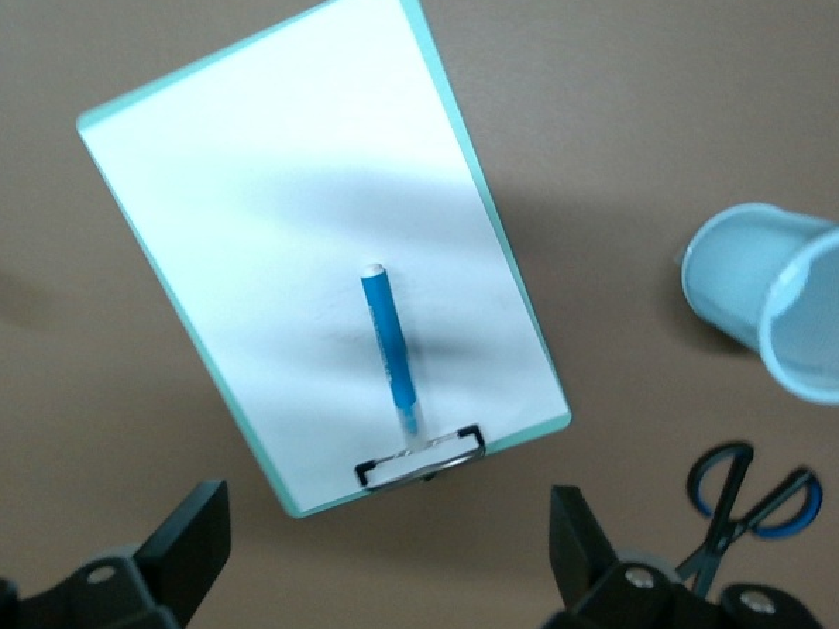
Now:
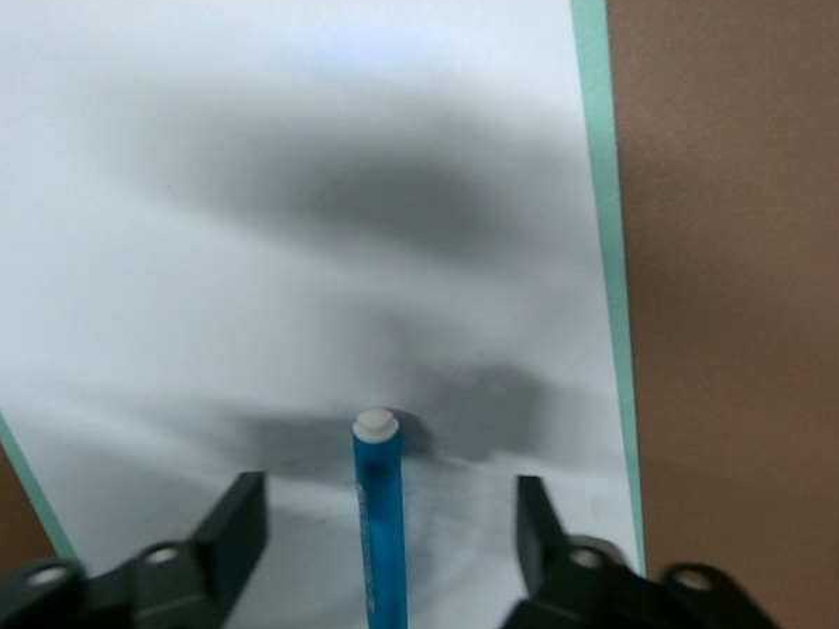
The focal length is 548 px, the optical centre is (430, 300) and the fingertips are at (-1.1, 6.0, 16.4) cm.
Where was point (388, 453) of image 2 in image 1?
[381, 281]
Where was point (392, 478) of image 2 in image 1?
[386, 293]
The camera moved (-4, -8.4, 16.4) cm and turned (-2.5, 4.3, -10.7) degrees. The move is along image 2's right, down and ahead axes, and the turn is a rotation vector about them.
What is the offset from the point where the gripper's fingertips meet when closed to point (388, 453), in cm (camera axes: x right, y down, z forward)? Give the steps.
Same point in image 1: (381, 281)
Lens distortion: small
With the camera's turn undone = (381, 281) rotated by (2.5, -4.3, 10.7) degrees = (346, 244)
Shift in y = 244 - 453 = -209 px
Pixels from centre = 244 - 300 = -56 px
Depth = (focal length * move down - pixels from centre * move ahead) / shift = (548 * (-8.4) - (-56) * 16.4) / (-209) = (-4603.2 - (-918.4)) / (-209) = -3684.8 / (-209) = 17.6 cm
Right of the camera = (x - centre x) * depth / focal length = (388 - 430) * 17.6 / 548 = -1.3 cm
Down from the camera = (y - centre y) * depth / focal length = (453 - 300) * 17.6 / 548 = 4.9 cm
Offset = (right, down, depth) - fingertips = (-1.3, 4.9, 17.6) - (-1.1, 6.0, 16.4) = (-0.2, -1.1, 1.2) cm
Between the fingers? maybe
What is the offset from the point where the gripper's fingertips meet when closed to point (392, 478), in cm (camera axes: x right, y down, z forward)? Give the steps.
Same point in image 1: (386, 293)
Lens distortion: small
With the camera's turn undone = (386, 293) rotated by (2.5, -4.3, 10.7) degrees = (349, 257)
Shift in y = 257 - 478 = -221 px
Pixels from centre = 257 - 300 = -43 px
Depth = (focal length * move down - pixels from centre * move ahead) / shift = (548 * (-8.4) - (-43) * 16.4) / (-221) = (-4603.2 - (-705.2)) / (-221) = -3898 / (-221) = 17.6 cm
Right of the camera = (x - centre x) * depth / focal length = (392 - 430) * 17.6 / 548 = -1.2 cm
Down from the camera = (y - centre y) * depth / focal length = (478 - 300) * 17.6 / 548 = 5.7 cm
Offset = (right, down, depth) - fingertips = (-1.2, 5.7, 17.6) - (-1.1, 6.0, 16.4) = (-0.1, -0.3, 1.2) cm
Between the fingers? maybe
